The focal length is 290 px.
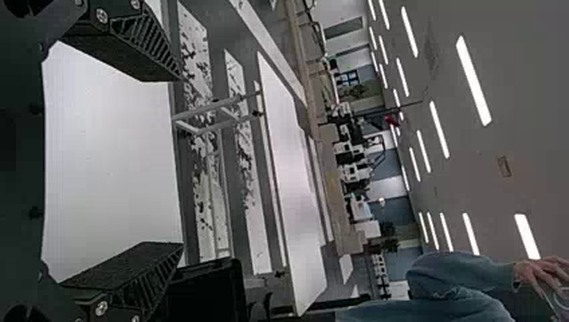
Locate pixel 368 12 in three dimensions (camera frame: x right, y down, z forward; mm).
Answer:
(2426, -4504, 8872)

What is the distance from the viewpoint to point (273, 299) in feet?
8.798

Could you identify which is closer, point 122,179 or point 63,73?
point 63,73

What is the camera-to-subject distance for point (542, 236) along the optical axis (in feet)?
10.019

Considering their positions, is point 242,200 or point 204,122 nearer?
point 204,122

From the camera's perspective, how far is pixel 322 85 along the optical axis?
7686mm

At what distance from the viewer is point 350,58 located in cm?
959.5

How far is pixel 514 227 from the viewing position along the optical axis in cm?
364.2

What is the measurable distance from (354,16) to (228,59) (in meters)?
7.447

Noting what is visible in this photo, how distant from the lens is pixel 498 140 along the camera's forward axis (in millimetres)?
3572

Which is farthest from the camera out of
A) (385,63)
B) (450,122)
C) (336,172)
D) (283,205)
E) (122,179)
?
(385,63)

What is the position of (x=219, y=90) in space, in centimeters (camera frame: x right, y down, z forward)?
(-61.5, -61.1, 257.2)

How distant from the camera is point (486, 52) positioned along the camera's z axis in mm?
3387

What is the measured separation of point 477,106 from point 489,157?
71.7 centimetres

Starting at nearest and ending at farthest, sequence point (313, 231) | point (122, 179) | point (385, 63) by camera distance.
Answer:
point (122, 179)
point (313, 231)
point (385, 63)

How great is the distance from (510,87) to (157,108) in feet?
12.011

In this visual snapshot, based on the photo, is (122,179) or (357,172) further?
(357,172)

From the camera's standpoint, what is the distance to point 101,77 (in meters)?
0.479

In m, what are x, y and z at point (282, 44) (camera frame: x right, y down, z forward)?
(-0.127, -2.224, 5.632)

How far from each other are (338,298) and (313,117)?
3.766m

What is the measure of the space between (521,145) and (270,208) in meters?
2.773

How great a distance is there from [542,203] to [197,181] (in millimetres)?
3327

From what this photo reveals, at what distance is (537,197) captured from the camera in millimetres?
3007
